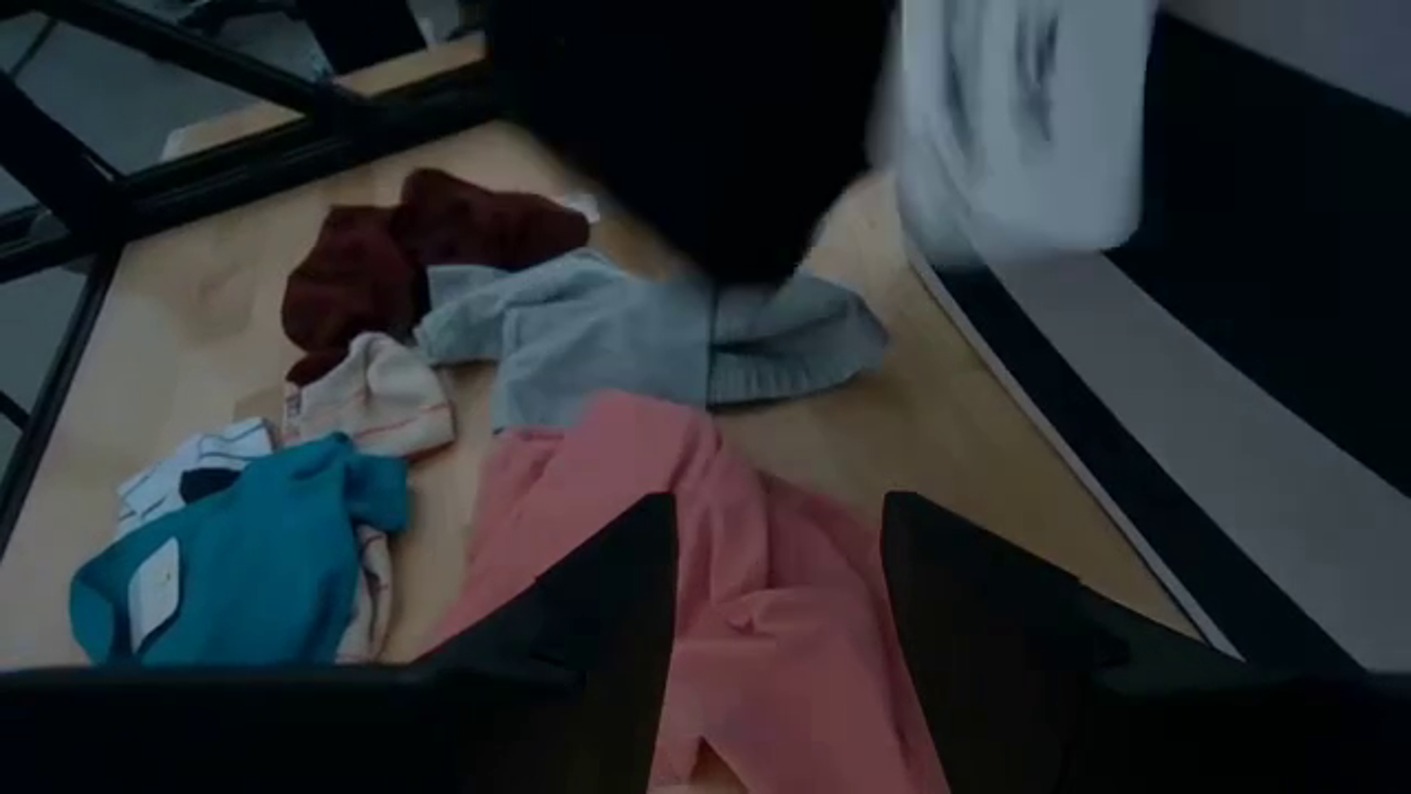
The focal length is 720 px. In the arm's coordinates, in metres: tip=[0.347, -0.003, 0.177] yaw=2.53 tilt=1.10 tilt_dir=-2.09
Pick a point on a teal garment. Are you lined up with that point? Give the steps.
Teal garment: pixel (267, 539)
Where the gripper would land if lowered vertically: below the picture
Offset right in the picture ~ -0.230 m
Offset up in the picture ~ 0.100 m
Picture right, in the arm's axes = (cos(yaw), sin(yaw)) = (cos(2.53), sin(2.53)) = (-0.819, 0.574)
Picture up, in the arm's axes = (-sin(yaw), cos(yaw)) = (-0.574, -0.819)
Move = offset right * picture right + offset up * picture up = -0.230 * (-0.819, 0.574) + 0.100 * (-0.574, -0.819) = (0.131, -0.214) m
Target = tip + move = (0.347, -0.003) + (0.131, -0.214) = (0.478, -0.217) m
Length of the move = sqrt(0.131**2 + (-0.214)**2) = 0.251 m
Lined up (within 0.02 m)? 0.251 >= 0.02, so no
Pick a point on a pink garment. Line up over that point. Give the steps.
Pink garment: pixel (790, 691)
Where the gripper would land if lowered vertically: below the picture
Offset right in the picture ~ -0.011 m
Offset up in the picture ~ 0.029 m
Picture right, in the arm's axes = (cos(yaw), sin(yaw)) = (cos(2.53), sin(2.53)) = (-0.819, 0.574)
Picture up, in the arm's axes = (-sin(yaw), cos(yaw)) = (-0.574, -0.819)
Move = offset right * picture right + offset up * picture up = -0.011 * (-0.819, 0.574) + 0.029 * (-0.574, -0.819) = (-0.008, -0.030) m
Target = tip + move = (0.347, -0.003) + (-0.008, -0.030) = (0.339, -0.033) m
Length of the move = sqrt((-0.008)**2 + (-0.030)**2) = 0.031 m
Lined up already (within 0.02 m)? 0.031 >= 0.02, so no
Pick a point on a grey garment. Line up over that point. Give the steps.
Grey garment: pixel (585, 329)
Where the gripper would land if lowered vertically: below the picture
Offset right in the picture ~ -0.100 m
Offset up in the picture ~ 0.205 m
Picture right, in the arm's axes = (cos(yaw), sin(yaw)) = (cos(2.53), sin(2.53)) = (-0.819, 0.574)
Picture up, in the arm's axes = (-sin(yaw), cos(yaw)) = (-0.574, -0.819)
Move = offset right * picture right + offset up * picture up = -0.100 * (-0.819, 0.574) + 0.205 * (-0.574, -0.819) = (-0.036, -0.225) m
Target = tip + move = (0.347, -0.003) + (-0.036, -0.225) = (0.311, -0.228) m
Length of the move = sqrt((-0.036)**2 + (-0.225)**2) = 0.228 m
Lined up already (within 0.02 m)? 0.228 >= 0.02, so no
